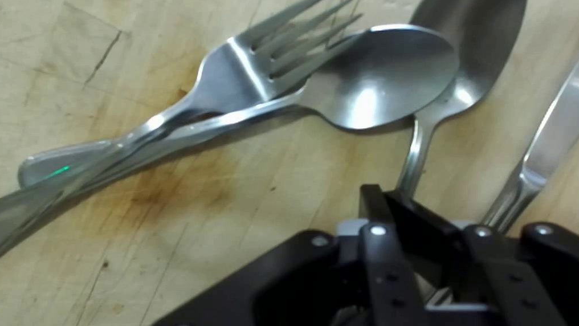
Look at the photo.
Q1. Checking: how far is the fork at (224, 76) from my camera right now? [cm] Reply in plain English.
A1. The range from the camera to the fork at (224, 76) is 15.5 cm.

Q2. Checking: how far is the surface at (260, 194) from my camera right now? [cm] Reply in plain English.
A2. The range from the camera to the surface at (260, 194) is 17.2 cm.

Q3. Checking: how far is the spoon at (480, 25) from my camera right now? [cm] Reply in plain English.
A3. The range from the camera to the spoon at (480, 25) is 16.2 cm.

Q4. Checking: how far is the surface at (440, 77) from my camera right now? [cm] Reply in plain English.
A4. The range from the camera to the surface at (440, 77) is 16.2 cm.

